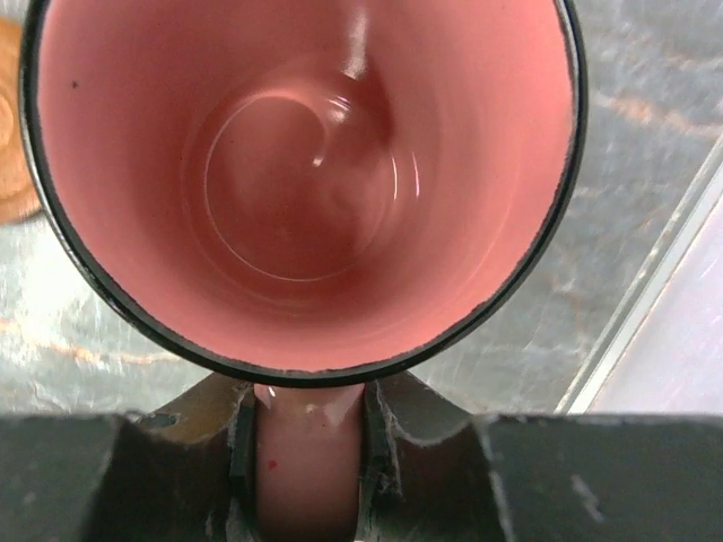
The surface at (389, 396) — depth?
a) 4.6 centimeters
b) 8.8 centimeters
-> b
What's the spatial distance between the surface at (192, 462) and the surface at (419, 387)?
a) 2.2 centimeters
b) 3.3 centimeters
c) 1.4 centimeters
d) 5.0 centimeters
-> d
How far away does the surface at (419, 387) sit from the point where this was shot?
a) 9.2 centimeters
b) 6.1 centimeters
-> a
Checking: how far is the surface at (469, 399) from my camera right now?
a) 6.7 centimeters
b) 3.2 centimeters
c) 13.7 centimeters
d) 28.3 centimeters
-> d
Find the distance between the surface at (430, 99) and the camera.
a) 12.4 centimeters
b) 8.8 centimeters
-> a
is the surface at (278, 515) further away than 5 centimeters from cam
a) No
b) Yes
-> b
